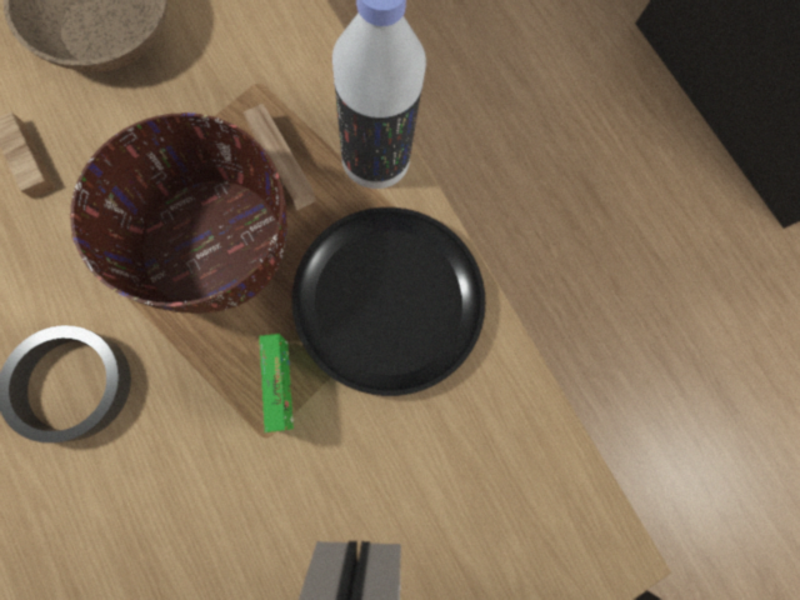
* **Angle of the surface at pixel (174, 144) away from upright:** 7°
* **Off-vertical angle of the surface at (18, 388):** 0°
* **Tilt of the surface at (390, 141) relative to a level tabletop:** 90°
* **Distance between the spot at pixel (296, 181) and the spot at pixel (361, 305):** 12.8 centimeters
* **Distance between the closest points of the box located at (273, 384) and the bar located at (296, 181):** 12.6 centimeters
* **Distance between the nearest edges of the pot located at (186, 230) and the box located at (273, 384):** 3.3 centimeters
